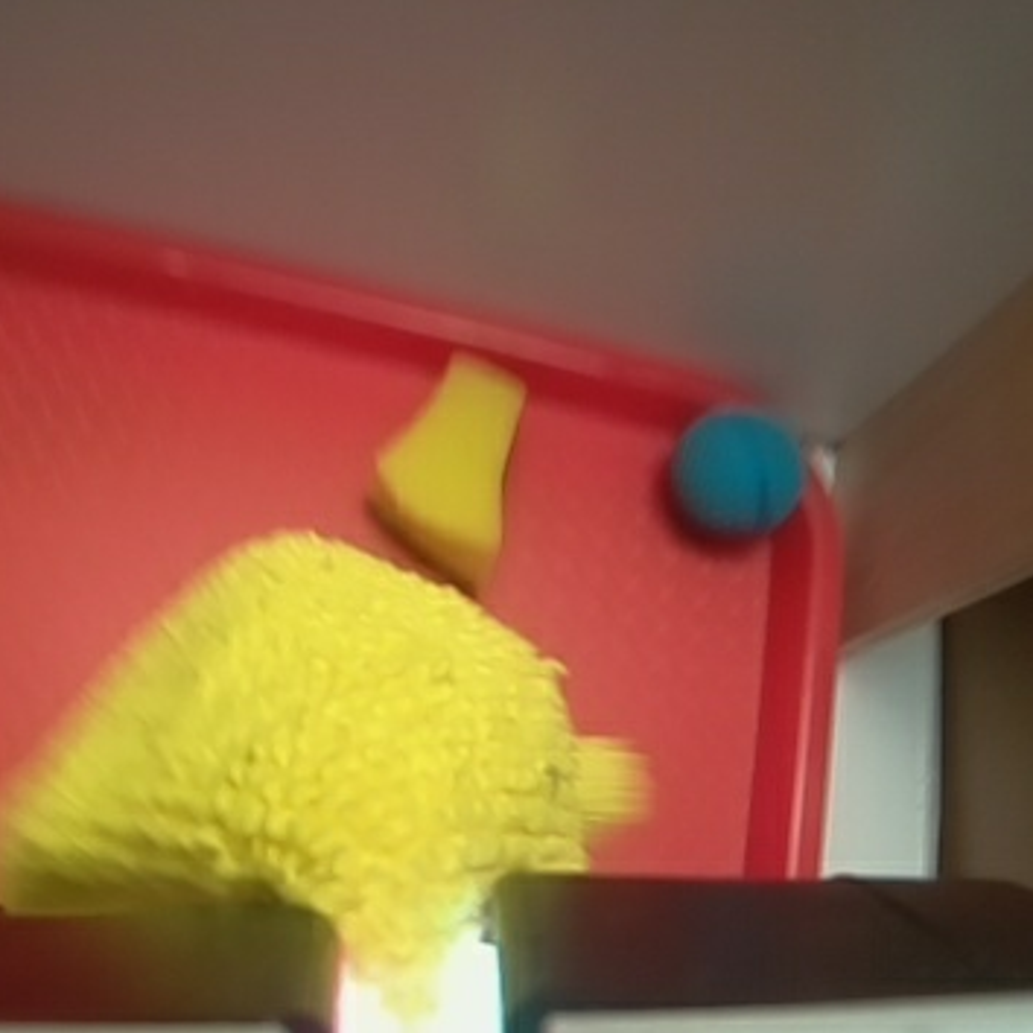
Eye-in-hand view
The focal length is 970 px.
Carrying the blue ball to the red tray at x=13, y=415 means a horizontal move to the left in the frame.
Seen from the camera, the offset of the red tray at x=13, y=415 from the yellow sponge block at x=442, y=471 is 13.9 cm left, 2.2 cm up and 1.9 cm forward.
